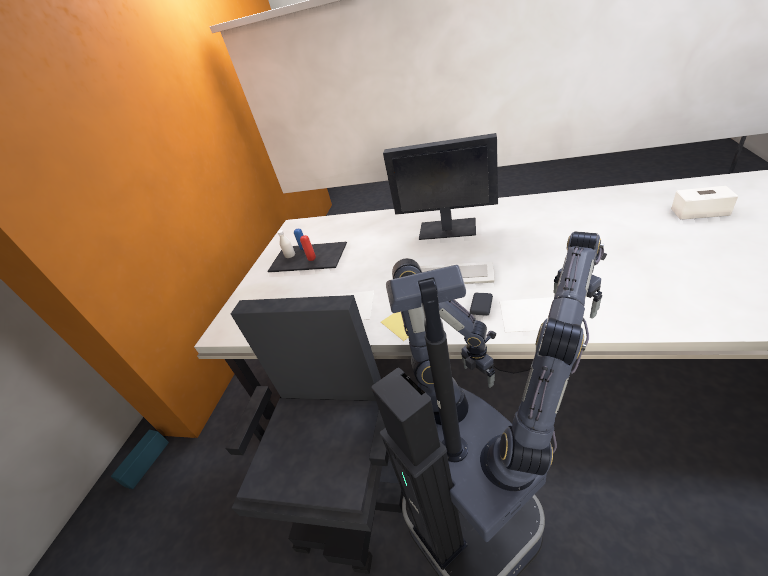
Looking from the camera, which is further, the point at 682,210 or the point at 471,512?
the point at 682,210

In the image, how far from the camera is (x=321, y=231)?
264.6 cm

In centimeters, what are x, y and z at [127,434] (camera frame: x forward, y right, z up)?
(250.5, -170.1, -97.1)

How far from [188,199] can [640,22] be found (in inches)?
113.48

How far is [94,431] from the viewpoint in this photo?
7.536 feet

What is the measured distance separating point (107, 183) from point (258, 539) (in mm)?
1920

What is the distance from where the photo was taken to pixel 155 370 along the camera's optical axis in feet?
6.942

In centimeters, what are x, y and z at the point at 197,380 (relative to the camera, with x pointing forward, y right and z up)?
(241.8, -119.4, -59.2)

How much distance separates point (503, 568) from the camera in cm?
136.9

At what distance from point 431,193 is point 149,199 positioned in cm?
159.3

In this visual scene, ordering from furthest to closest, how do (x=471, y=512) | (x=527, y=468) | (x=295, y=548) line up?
(x=295, y=548)
(x=471, y=512)
(x=527, y=468)

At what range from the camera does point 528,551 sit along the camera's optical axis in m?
1.416

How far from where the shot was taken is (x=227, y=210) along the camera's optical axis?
2.786m

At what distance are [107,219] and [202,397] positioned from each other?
1213mm

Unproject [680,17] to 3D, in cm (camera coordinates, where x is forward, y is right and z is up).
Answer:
(210.6, 165.4, 150.9)

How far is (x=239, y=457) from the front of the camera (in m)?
2.228

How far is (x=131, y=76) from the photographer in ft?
6.751

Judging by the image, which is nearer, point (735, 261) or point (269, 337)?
point (269, 337)

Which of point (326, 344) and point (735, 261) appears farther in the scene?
point (735, 261)

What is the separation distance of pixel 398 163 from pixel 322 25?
1.164 m

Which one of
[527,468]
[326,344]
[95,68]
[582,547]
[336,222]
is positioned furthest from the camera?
[336,222]

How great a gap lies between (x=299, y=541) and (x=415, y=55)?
2800 millimetres

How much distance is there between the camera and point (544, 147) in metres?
2.660
